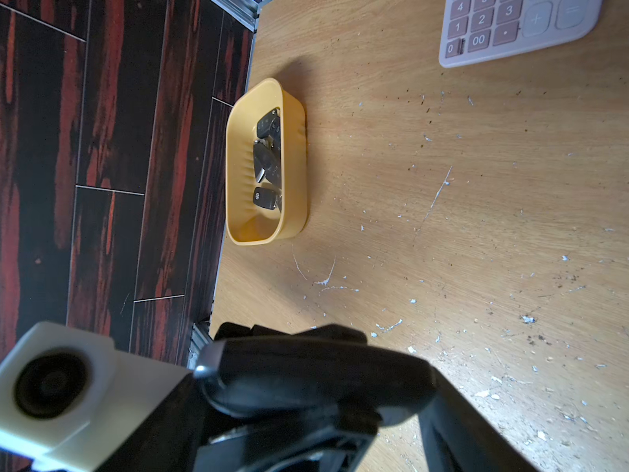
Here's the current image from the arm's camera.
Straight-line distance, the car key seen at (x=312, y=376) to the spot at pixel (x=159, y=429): 1.8in.
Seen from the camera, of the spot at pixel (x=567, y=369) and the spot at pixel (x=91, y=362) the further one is the spot at pixel (x=567, y=369).
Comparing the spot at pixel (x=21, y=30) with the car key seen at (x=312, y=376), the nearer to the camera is the car key seen at (x=312, y=376).
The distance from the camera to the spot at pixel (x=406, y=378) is 3.1in.
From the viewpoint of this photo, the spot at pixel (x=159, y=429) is 2.8in away.
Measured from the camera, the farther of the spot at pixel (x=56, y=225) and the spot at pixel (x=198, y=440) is the spot at pixel (x=56, y=225).
